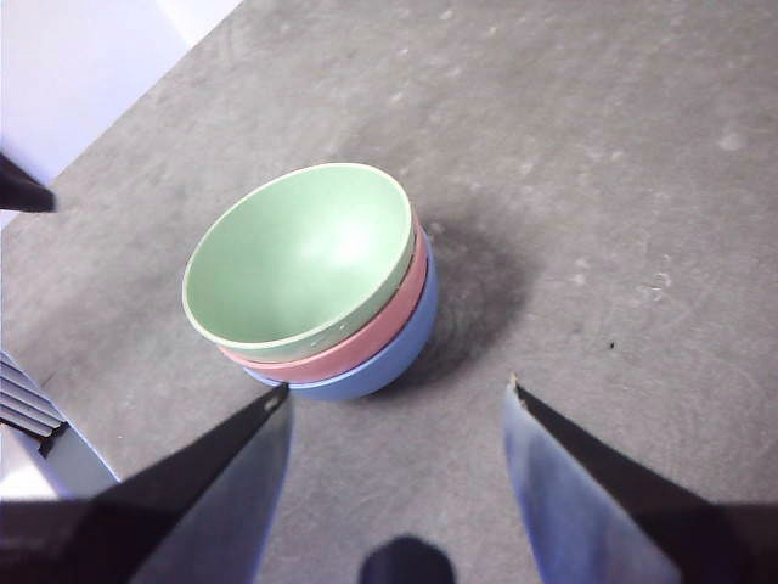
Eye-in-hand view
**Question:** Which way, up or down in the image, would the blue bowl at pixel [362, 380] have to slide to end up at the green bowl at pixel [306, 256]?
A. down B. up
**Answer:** B.

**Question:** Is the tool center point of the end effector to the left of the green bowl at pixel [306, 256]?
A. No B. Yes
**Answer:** A.

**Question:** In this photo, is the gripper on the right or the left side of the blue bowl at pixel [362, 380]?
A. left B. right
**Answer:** B.

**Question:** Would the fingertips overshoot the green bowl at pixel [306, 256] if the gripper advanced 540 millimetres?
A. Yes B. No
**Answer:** A.

